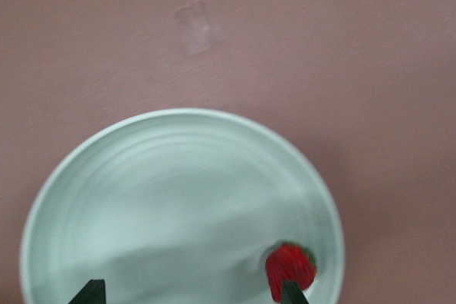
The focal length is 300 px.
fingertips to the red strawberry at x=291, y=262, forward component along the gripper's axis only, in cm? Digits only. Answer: 3.2
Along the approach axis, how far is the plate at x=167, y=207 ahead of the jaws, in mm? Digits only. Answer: 39
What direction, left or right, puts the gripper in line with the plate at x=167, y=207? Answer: left
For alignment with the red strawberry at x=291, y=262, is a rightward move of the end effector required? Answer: Yes
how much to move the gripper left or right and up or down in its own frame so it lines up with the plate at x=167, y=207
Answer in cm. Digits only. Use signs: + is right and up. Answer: [-2.0, 3.7]
